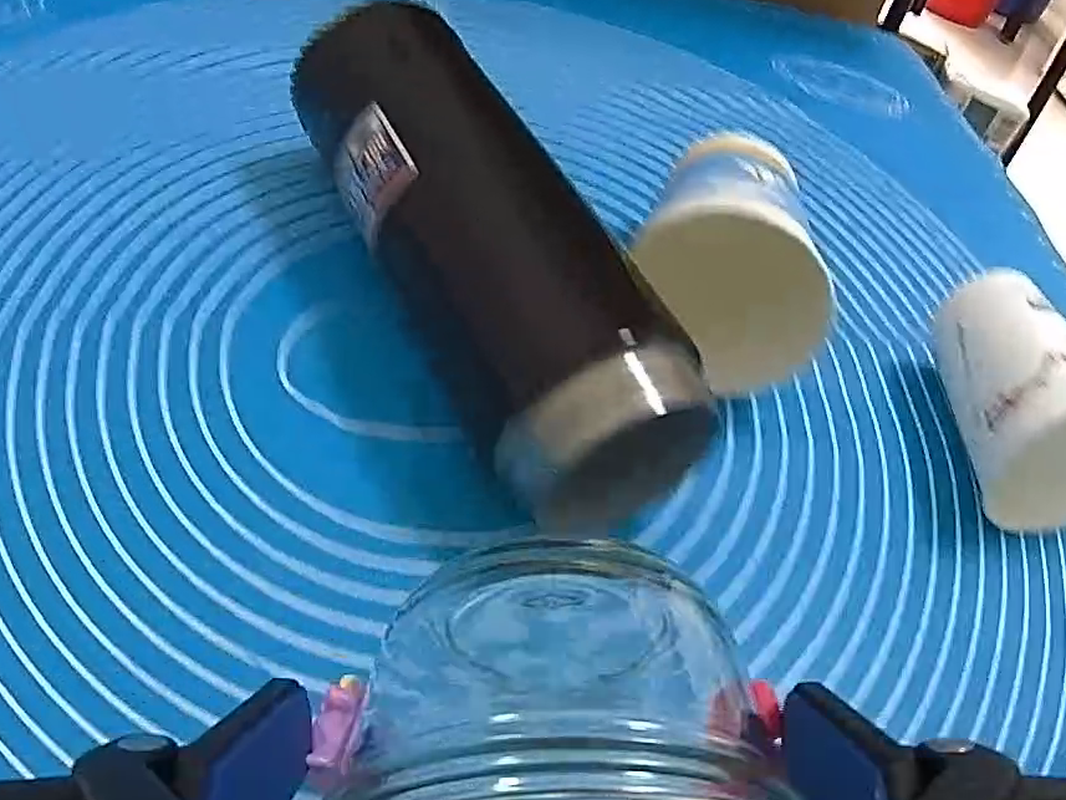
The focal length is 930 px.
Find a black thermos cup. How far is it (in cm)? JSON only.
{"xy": [572, 378], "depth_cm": 22.2}
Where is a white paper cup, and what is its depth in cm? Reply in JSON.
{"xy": [1056, 434], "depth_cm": 26.8}
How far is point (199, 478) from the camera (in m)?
0.248
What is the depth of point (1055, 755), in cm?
25.4
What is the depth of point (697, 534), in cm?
27.6
